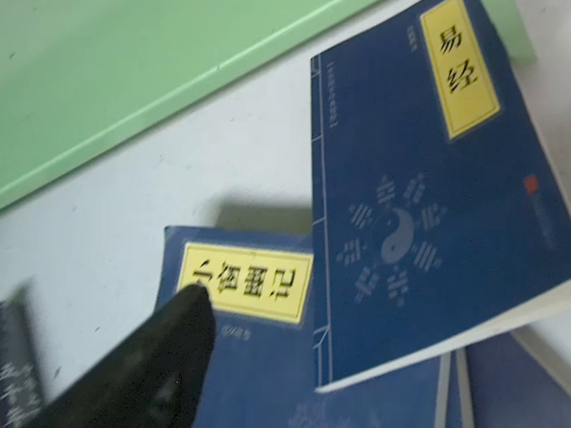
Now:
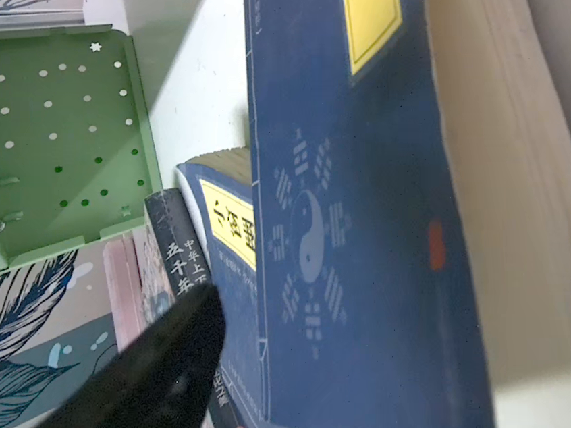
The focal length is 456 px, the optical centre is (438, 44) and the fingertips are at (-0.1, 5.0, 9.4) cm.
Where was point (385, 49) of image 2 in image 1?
[483, 123]
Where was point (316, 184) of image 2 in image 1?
[405, 202]
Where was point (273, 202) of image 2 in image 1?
[346, 227]
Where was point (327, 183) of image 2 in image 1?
[424, 194]
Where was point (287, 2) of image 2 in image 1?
[372, 108]
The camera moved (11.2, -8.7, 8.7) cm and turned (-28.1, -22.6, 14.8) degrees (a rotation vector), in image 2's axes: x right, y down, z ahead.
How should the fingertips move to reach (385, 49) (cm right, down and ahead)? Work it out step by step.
Match in image 1: (483, 123)
Lens distortion: small
Without the rotation = (483, 123) rotated by (28.1, 22.6, -14.8) degrees = (683, -157)
Disparity in x = 683 - 385 = 298 px
Pixels from centre = 683 - 438 = 245 px
Depth = (focal length * move right - pixels from centre * move ahead) / disparity = (456 * 11.2 - 245 * 8.7) / 298 = (5107.2 - 2131.5) / 298 = 2975.7 / 298 = 10.0 cm
Right of the camera = (x - centre x) * depth / focal length = (385 - 438) * 10.0 / 456 = -1.2 cm
Down from the camera = (y - centre y) * depth / focal length = (49 - 44) * 10.0 / 456 = 0.1 cm
From the fingertips = (right, down, depth) - fingertips = (-1.2, 0.1, 10.0) - (-0.1, 5.0, 9.4) = (-1.1, -4.9, 0.6) cm
Between the fingers? no
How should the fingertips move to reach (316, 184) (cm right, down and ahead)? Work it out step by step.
Match in image 1: (405, 202)
Lens distortion: small
Without the rotation = (405, 202) rotated by (28.1, 22.6, -14.8) degrees = (603, -47)
Disparity in x = 603 - 316 = 287 px
Pixels from centre = 603 - 438 = 165 px
Depth = (focal length * move right - pixels from centre * move ahead) / disparity = (456 * 11.2 - 165 * 8.7) / 287 = (5107.2 - 1435.5) / 287 = 3671.7 / 287 = 12.8 cm
Right of the camera: about -3.4 cm
Down from the camera: about 3.7 cm
From the fingertips = (right, down, depth) - fingertips = (-3.4, 3.7, 12.8) - (-0.1, 5.0, 9.4) = (-3.3, -1.3, 3.4) cm
Between the fingers? no
